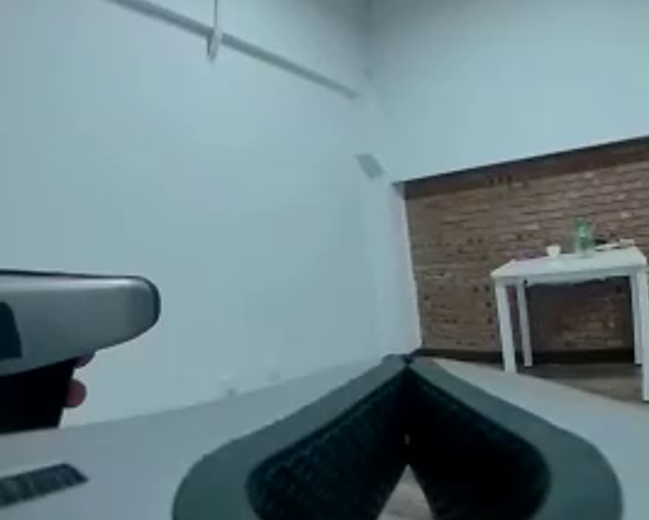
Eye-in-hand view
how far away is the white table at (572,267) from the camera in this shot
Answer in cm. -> 170.3 cm.
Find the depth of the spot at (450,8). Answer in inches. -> 90.2 in.
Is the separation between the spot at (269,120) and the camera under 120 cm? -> No.
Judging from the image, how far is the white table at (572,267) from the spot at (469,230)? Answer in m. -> 0.960 m.
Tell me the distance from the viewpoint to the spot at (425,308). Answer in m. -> 2.932 m.
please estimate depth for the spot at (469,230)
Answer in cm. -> 259.2 cm.
